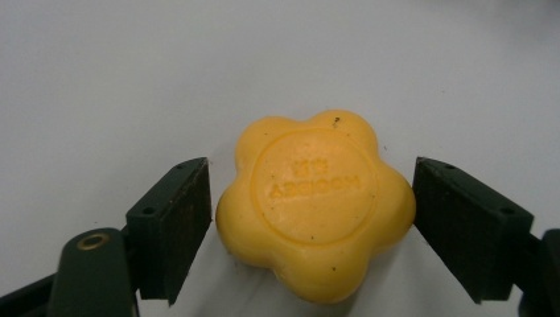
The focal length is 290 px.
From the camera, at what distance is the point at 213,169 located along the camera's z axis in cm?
13.4

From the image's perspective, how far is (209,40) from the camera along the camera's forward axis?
0.552 feet

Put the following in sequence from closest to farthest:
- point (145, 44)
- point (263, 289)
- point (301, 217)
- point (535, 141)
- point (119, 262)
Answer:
1. point (119, 262)
2. point (301, 217)
3. point (263, 289)
4. point (535, 141)
5. point (145, 44)

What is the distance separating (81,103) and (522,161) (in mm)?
221

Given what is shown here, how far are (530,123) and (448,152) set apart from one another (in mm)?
44

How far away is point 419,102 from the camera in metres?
0.14

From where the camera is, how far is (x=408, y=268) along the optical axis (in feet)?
0.37

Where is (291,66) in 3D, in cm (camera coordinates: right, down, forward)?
(0.6, -5.0, 15.7)

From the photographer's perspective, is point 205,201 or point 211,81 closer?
point 205,201

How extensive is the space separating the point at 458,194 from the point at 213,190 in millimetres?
93

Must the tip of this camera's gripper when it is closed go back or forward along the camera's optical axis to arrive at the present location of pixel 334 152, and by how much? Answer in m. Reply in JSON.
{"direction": "back", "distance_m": 0.030}

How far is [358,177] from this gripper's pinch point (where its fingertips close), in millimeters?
35

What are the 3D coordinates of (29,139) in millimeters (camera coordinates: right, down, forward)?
(-128, -10, 145)

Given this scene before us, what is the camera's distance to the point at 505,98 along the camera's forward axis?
143 millimetres

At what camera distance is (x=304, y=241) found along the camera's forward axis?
75 millimetres

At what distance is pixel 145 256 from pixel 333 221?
0.05 metres

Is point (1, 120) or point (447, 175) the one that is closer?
point (447, 175)

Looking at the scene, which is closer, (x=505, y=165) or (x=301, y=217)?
(x=301, y=217)

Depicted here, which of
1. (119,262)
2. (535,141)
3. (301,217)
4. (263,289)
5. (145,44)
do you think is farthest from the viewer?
(145,44)

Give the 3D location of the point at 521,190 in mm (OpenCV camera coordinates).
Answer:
(105, 14, 124)

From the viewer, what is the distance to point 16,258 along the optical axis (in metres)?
0.12

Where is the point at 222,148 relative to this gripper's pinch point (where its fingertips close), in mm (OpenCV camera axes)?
(-37, -12, 25)

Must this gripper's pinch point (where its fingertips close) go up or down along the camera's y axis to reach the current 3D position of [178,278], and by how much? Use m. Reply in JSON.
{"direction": "down", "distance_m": 0.023}

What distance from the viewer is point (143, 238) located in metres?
0.07

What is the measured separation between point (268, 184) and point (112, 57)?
0.14 metres

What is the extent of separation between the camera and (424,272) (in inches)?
4.42

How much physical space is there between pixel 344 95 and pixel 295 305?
0.10m
